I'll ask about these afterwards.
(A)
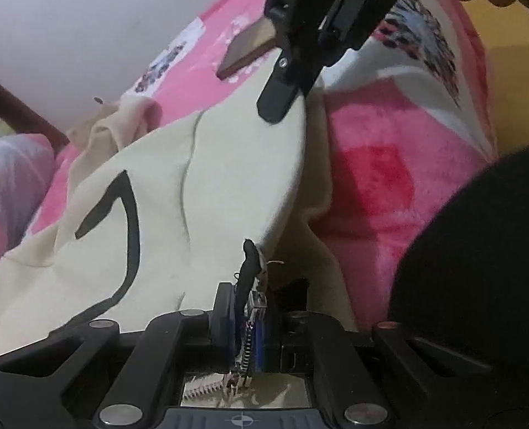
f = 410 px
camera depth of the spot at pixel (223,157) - 23.8 cm
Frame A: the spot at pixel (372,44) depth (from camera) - 25.7 cm
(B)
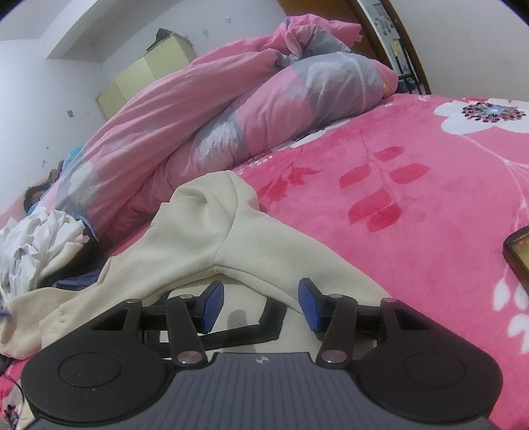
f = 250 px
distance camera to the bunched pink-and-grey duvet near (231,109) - 59.9 cm
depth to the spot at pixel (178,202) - 29.2 cm
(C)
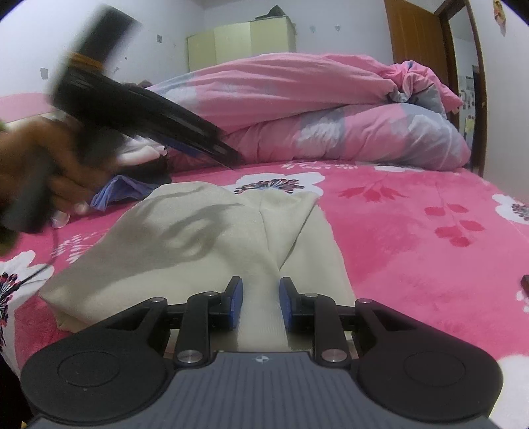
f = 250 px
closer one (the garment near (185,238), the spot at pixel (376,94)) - the garment near (185,238)
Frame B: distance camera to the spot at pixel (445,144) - 23.1 cm
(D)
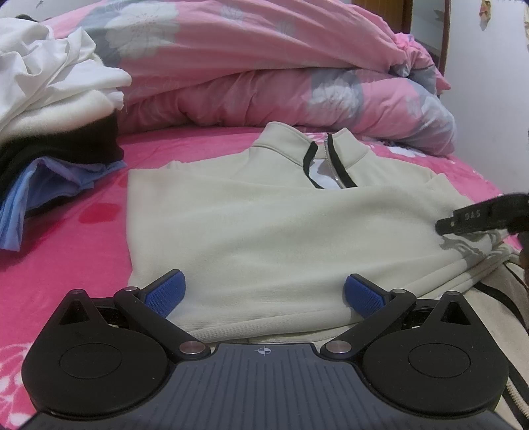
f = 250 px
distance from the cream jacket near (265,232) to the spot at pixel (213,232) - 3.5 cm
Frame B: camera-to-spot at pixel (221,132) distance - 58.8 cm
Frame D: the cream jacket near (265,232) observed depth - 16.2 cm
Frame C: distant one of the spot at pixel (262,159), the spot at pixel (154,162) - the spot at pixel (262,159)
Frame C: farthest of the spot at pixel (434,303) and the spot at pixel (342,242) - the spot at pixel (342,242)
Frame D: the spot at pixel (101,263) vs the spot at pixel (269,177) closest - the spot at pixel (101,263)
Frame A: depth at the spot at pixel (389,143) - 20.1 cm
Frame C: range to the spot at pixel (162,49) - 168.1 cm
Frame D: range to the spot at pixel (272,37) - 34.9 cm
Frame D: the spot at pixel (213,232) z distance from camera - 16.4 cm
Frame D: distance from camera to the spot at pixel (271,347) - 6.2 cm
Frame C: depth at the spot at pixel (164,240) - 16.1 cm
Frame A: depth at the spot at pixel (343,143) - 21.6 cm
